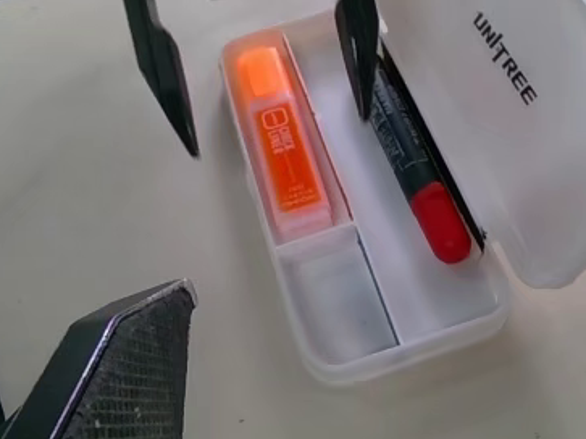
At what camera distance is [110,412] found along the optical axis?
0.238ft

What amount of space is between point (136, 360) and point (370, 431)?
168 millimetres

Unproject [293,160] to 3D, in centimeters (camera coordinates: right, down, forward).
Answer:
(0.0, -2.6, 29.2)

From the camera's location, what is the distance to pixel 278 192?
0.937 ft

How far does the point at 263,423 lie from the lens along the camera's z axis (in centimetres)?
23.8

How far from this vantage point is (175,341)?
10.0 centimetres

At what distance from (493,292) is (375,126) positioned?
0.097 meters

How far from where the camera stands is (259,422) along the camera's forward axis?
239mm

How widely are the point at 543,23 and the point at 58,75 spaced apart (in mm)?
251

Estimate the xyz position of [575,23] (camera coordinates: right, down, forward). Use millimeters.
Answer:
(101, -71, 224)

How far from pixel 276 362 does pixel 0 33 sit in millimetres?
264

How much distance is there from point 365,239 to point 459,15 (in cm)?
10.8

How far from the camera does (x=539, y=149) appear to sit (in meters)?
0.238

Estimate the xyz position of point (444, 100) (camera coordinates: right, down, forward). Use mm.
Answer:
(69, -54, 290)

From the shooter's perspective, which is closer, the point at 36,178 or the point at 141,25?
the point at 141,25

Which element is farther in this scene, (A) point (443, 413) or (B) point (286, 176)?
(B) point (286, 176)

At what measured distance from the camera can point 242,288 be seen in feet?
0.890

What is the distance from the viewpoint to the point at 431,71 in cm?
29.9

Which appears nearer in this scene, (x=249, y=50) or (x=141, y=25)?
(x=141, y=25)

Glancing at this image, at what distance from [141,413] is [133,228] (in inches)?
8.82

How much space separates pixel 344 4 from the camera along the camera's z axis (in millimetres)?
260
